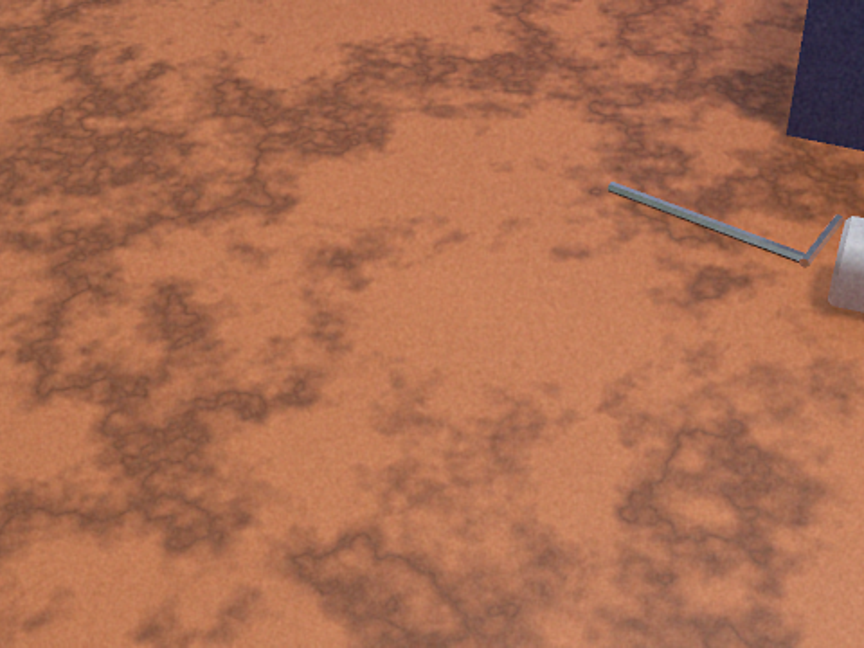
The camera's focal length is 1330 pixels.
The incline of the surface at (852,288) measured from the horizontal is 90 degrees.
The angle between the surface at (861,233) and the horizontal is 1 degree.
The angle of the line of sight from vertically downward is 48 degrees.
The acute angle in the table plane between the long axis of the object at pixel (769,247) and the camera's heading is 52 degrees.
